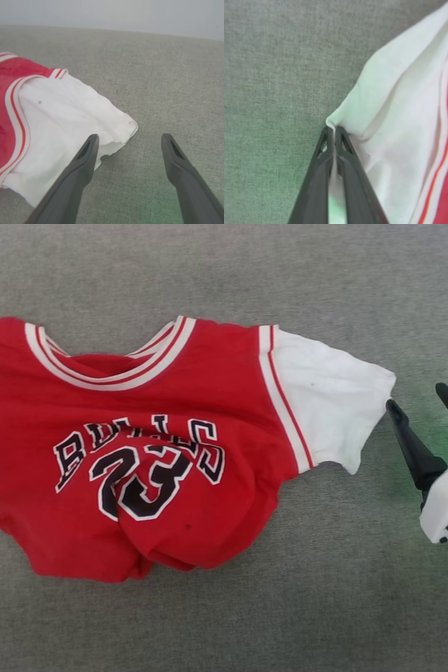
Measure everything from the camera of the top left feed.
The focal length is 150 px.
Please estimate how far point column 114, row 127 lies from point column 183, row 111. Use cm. 8.0
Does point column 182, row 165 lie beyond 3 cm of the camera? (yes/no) yes
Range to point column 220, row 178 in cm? 12.3
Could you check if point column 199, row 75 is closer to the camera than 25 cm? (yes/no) yes
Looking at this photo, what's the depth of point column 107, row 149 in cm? 13.3
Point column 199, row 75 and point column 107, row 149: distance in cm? 15.7
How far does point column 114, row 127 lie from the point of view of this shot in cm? 14.5
